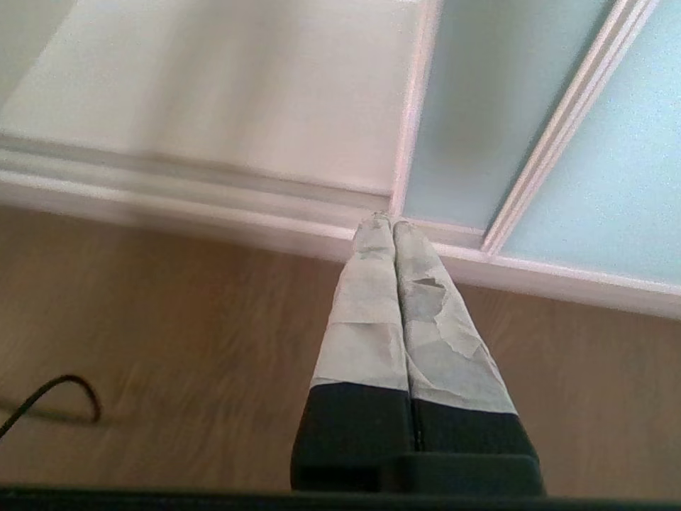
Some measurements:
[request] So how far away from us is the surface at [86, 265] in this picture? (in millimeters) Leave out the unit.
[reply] 756
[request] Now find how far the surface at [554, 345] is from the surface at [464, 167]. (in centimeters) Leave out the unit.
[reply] 34
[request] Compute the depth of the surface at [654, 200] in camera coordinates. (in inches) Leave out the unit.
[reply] 20
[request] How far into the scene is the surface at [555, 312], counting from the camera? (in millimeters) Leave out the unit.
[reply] 714
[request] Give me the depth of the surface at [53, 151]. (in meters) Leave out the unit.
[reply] 0.77
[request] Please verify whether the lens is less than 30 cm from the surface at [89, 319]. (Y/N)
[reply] N
